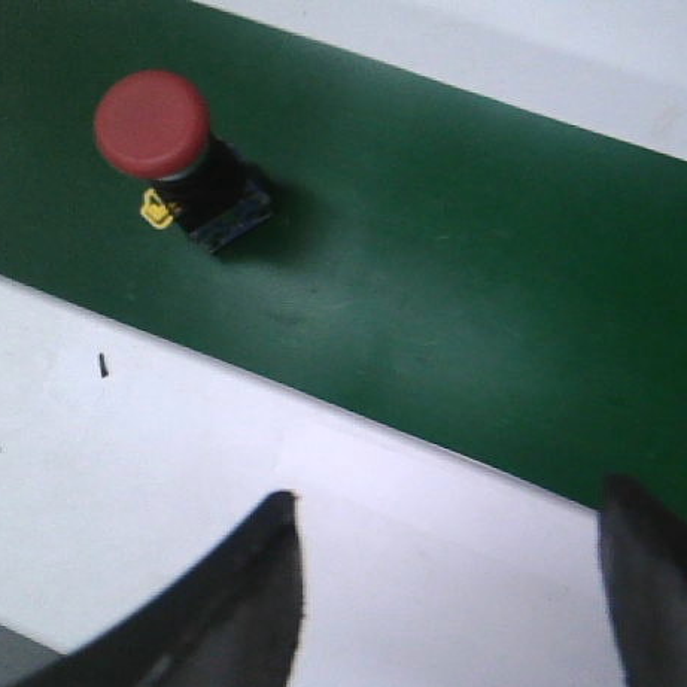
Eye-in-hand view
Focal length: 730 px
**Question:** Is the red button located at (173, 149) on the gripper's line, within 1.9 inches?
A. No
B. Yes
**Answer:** A

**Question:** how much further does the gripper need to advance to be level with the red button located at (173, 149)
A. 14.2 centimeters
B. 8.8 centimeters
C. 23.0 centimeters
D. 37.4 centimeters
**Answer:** A

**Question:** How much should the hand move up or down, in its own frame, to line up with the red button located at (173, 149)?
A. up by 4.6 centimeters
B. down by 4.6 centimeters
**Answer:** A

